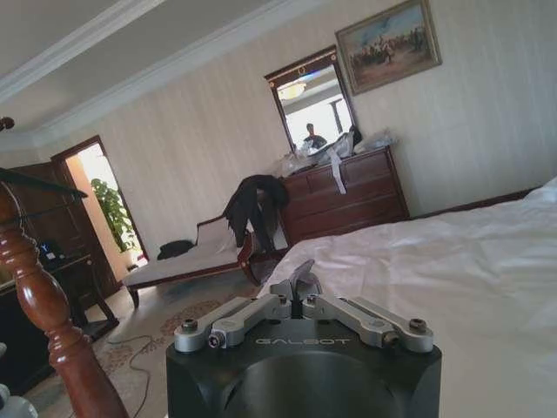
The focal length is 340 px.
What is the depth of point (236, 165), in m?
3.894
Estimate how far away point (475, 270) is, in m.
0.948
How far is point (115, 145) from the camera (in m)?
4.358
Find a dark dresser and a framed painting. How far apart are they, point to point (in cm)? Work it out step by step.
Dark dresser: pixel (318, 211), depth ≈ 321.1 cm
Framed painting: pixel (392, 45), depth ≈ 309.8 cm
Gap in the image plane ≈ 165.8 cm
Depth gap = 321.1 - 309.8 = 11.3 cm
Distance = sqrt(gap in the image plane^2 + depth gap^2) = sqrt(165.8^2 + 11.3^2) = 166.2 cm
